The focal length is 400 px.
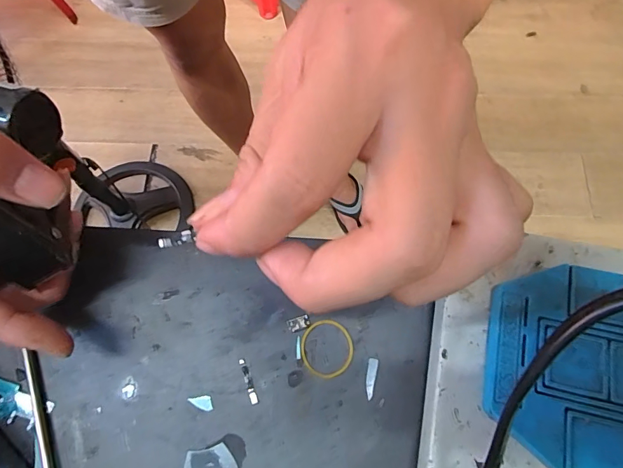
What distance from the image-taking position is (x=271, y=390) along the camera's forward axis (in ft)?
0.68

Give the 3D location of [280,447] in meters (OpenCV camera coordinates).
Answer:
(-0.015, 0.105, 0.198)

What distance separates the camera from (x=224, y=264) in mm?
232

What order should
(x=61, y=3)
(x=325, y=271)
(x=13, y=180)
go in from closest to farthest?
(x=325, y=271) < (x=13, y=180) < (x=61, y=3)

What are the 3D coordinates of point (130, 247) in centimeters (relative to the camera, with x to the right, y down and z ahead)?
(-10.7, 0.8, 23.8)

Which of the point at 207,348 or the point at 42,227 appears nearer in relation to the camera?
the point at 42,227

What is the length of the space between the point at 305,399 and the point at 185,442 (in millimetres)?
63

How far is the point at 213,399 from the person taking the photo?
207mm

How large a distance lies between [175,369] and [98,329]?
4.9 cm

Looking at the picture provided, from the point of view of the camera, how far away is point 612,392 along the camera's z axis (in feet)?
0.55

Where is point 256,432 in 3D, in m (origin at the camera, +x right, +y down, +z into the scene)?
(-0.027, 0.099, 0.200)

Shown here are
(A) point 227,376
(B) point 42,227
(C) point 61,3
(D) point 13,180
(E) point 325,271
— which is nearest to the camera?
(E) point 325,271

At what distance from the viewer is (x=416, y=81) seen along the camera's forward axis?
0.11 m

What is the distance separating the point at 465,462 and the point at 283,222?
0.14 m

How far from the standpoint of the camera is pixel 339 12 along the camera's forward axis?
0.367 feet

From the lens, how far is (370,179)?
11.4 centimetres

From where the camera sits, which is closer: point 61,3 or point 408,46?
point 408,46

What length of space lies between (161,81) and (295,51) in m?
1.35

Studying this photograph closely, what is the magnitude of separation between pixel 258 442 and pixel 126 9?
1.990 ft

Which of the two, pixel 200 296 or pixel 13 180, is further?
pixel 200 296

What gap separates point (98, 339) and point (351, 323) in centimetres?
13.8

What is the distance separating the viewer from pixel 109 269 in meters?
0.23

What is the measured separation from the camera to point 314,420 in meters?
0.20
